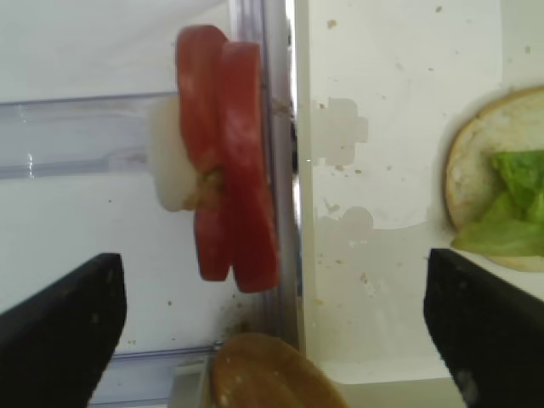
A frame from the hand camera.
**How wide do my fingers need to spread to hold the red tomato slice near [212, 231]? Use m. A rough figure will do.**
0.01 meters.

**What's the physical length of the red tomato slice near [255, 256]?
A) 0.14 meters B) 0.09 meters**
B

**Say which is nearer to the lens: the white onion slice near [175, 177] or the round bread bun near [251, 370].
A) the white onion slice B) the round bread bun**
A

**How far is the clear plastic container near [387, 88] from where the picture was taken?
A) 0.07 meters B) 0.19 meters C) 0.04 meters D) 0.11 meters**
B

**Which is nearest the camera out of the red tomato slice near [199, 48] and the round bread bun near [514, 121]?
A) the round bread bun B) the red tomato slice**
B

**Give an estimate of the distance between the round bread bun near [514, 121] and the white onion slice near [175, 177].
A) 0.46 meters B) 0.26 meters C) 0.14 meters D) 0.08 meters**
C

